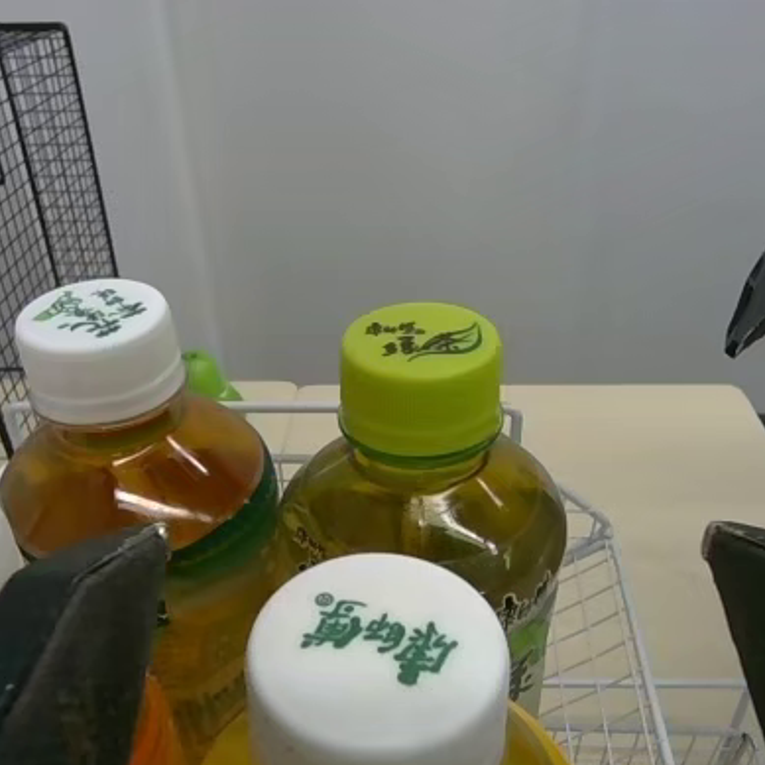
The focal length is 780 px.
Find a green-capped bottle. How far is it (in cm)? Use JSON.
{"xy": [423, 480], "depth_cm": 14.6}
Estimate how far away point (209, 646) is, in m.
0.177
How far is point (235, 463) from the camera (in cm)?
16.4
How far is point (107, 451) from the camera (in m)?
0.150
